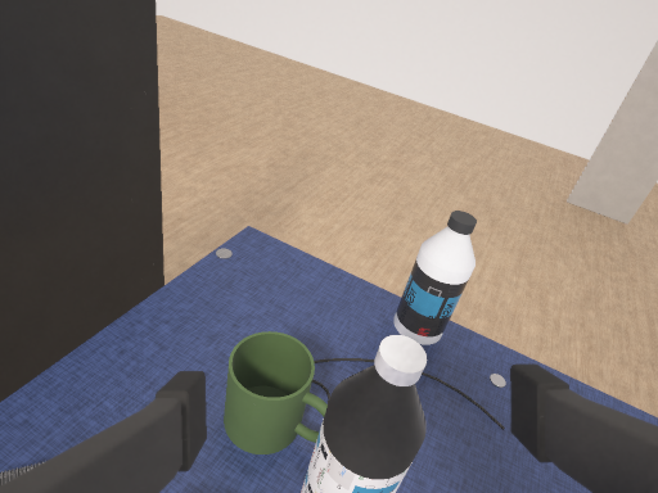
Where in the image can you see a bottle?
(372, 425)

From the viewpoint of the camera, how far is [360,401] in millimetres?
293

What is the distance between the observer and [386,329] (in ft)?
1.970

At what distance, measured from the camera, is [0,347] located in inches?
25.11

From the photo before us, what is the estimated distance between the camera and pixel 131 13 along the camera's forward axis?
0.606 meters

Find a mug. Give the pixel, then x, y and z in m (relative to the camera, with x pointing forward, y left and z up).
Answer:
[270,376], at (0.481, 0.062, -0.138)

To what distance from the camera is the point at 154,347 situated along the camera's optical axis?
0.509 meters

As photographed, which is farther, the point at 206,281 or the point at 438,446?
the point at 206,281

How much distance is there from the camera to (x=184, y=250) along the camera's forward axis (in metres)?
2.090

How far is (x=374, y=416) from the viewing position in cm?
28.7

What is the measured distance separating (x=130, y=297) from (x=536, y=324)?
1885 millimetres

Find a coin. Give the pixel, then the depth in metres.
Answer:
[497,380], 0.562 metres

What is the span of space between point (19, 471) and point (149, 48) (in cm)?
55.1

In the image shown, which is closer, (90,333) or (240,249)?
(240,249)

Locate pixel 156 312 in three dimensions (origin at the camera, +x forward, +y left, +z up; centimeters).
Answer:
(55.0, 20.9, -8.0)

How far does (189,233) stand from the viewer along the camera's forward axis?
2.206 metres

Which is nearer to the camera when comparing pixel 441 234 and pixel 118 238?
pixel 441 234

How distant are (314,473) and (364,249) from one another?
80.33 inches

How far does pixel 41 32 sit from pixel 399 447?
56.8 cm

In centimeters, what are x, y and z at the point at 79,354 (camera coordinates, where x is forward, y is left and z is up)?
(48.3, 26.5, -11.5)
